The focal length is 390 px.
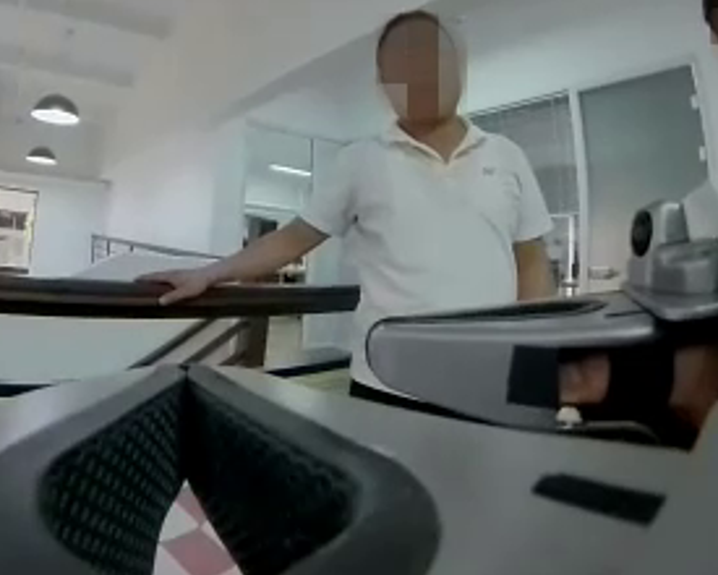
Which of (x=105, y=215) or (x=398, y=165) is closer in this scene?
(x=398, y=165)

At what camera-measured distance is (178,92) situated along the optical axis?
3.159m

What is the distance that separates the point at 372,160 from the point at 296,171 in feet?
11.111

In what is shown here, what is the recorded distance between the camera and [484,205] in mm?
889

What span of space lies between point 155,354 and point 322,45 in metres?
1.952

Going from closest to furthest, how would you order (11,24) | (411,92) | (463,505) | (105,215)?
1. (463,505)
2. (411,92)
3. (11,24)
4. (105,215)

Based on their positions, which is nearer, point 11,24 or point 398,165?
point 398,165

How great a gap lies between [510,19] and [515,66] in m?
0.463

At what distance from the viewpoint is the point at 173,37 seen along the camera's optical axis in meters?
3.238

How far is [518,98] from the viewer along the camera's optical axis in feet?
10.263

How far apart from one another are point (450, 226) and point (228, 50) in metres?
2.585

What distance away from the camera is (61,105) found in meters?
2.644

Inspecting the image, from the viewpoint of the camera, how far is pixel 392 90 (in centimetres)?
83.6

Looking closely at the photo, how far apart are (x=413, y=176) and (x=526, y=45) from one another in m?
2.931

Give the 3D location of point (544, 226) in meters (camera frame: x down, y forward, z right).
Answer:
(-0.119, 0.932, 0.420)

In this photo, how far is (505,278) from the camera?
92.9 centimetres

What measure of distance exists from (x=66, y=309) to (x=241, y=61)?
248.1 cm

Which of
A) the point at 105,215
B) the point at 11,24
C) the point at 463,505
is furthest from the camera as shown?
the point at 105,215

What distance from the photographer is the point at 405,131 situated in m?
0.896

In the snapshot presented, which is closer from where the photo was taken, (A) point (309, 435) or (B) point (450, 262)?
(A) point (309, 435)

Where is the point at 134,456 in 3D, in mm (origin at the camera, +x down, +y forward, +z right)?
(39, 76, -44)

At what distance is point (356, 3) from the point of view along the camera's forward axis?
5.583 ft

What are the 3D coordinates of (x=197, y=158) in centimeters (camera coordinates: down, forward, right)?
(-116.8, 327.8, -143.3)
